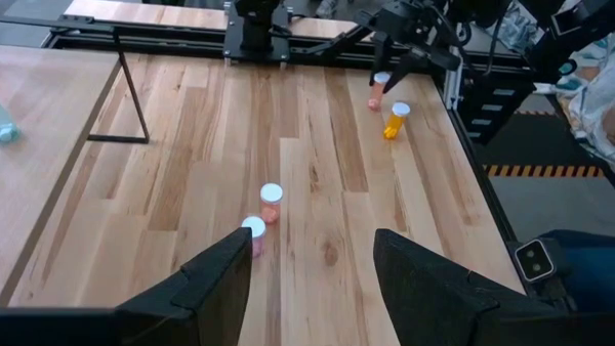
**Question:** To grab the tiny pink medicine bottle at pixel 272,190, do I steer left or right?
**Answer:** Left

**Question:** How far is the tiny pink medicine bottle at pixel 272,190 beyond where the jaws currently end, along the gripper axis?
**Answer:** 10.9 inches

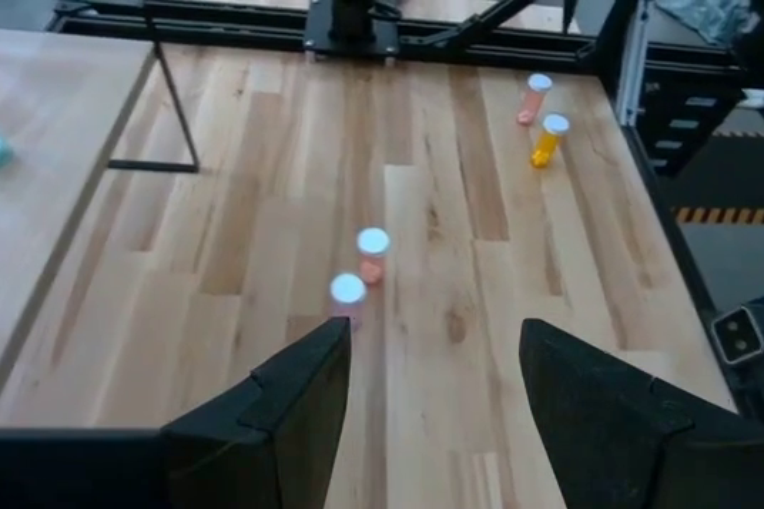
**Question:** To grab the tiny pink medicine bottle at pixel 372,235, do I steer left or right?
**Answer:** Left

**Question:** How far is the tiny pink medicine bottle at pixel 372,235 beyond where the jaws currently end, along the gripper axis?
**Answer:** 11.2 inches

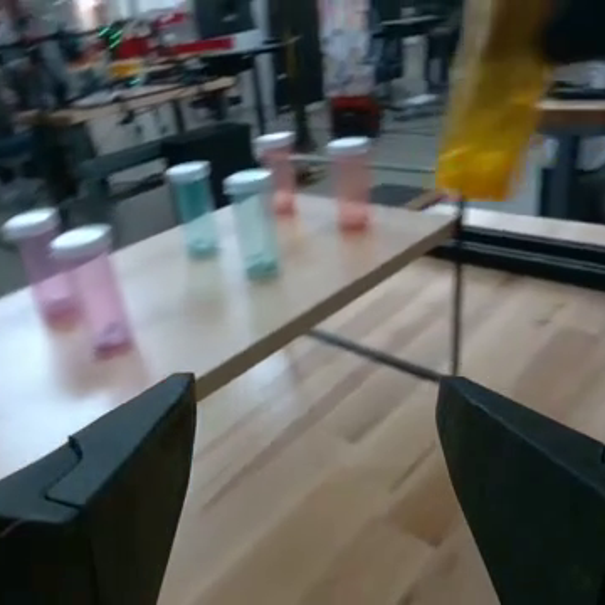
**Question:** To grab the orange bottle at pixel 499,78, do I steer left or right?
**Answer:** Right

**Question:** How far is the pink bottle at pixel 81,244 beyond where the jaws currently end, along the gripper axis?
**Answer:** 6.0 inches

